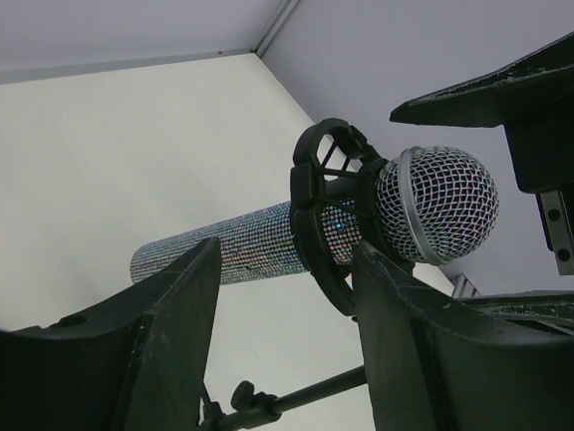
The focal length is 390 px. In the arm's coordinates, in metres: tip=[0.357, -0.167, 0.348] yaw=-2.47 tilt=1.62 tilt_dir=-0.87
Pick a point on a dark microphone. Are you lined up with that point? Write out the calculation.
Dark microphone: pixel (423, 205)
Where the gripper would land, going straight down: (96, 429)
Error right in the picture: about 0.042 m
Error up in the picture: about 0.015 m
Picture right, in the arm's axes = (cos(yaw), sin(yaw)) = (cos(-2.47), sin(-2.47)) = (-0.783, -0.622)
Picture up, in the arm's axes = (-sin(yaw), cos(yaw)) = (0.622, -0.783)
Move = error right * picture right + error up * picture up = 0.042 * (-0.783, -0.622) + 0.015 * (0.622, -0.783) = (-0.024, -0.038) m
New position = tip + move = (0.357, -0.167) + (-0.024, -0.038) = (0.333, -0.205) m
Distance to move = sqrt((-0.024)^2 + (-0.038)^2) = 0.045 m
Lined up (within 0.02 m)? 0.045 >= 0.02, so no
